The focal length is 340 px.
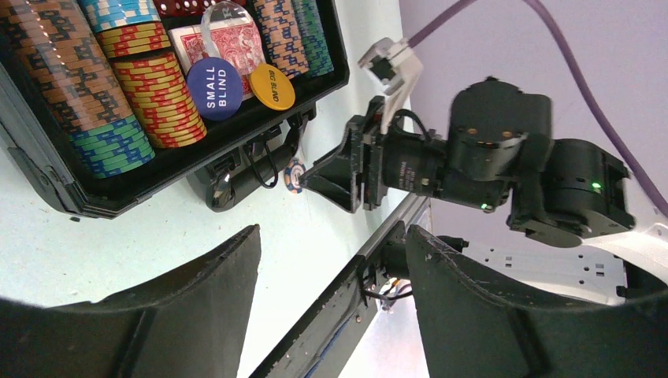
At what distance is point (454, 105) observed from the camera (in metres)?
0.24

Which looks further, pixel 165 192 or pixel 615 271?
pixel 615 271

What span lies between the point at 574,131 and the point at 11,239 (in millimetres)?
810

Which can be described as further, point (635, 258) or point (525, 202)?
point (635, 258)

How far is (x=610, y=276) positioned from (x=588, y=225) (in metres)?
0.22

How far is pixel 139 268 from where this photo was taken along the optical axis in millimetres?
247

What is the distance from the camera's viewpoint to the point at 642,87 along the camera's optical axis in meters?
0.58

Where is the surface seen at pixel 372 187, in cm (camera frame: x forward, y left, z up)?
(33.1, -3.5, 0.2)

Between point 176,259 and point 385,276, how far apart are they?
413mm

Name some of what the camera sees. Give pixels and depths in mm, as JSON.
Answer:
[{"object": "red card deck", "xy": [220, 43], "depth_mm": 268}]

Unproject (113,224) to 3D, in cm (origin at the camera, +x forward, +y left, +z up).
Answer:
(23.1, 15.4, -2.4)

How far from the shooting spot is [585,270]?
43.9 cm

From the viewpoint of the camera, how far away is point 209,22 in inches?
10.25

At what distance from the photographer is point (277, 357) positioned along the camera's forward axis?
0.38m

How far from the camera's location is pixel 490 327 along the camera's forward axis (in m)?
0.07

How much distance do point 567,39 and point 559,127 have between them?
0.527 feet

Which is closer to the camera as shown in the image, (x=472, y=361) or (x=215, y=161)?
(x=472, y=361)

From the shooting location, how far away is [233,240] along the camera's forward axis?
122 millimetres
